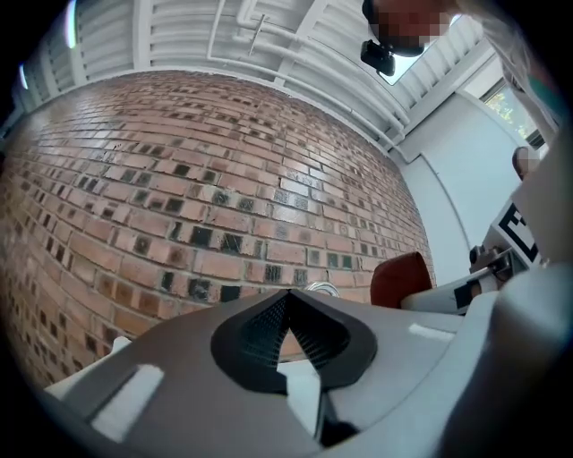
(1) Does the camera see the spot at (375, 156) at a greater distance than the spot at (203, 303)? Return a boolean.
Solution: true
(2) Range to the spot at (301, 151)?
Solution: 578 millimeters
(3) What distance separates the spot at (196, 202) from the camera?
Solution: 320 millimeters
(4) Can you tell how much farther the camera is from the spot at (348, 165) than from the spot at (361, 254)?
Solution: 232 millimeters
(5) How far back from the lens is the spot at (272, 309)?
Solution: 83 millimeters
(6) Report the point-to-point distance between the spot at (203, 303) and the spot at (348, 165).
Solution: 910 millimeters
